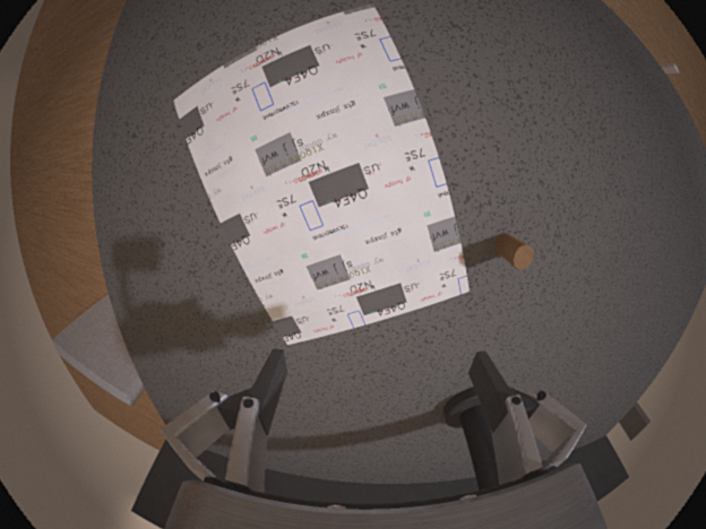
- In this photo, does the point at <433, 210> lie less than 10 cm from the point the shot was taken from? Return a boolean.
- False
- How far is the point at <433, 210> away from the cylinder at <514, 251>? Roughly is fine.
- 8 cm
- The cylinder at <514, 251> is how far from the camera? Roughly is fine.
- 19 cm
